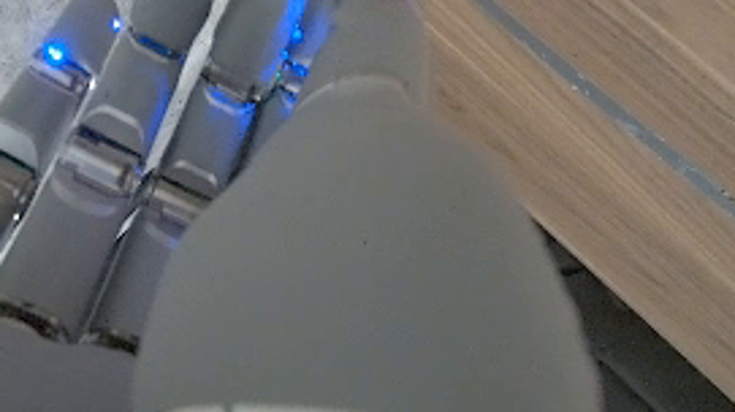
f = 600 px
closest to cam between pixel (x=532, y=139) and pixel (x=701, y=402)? Pixel (x=532, y=139).
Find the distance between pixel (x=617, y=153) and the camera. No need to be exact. Around 513 mm.
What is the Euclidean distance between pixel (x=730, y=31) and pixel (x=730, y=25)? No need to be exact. Around 4 mm.
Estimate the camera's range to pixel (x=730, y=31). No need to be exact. Around 358 mm.
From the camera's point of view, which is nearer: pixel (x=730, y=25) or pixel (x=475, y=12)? Pixel (x=730, y=25).
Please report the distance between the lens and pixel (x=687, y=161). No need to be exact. Around 462 mm.
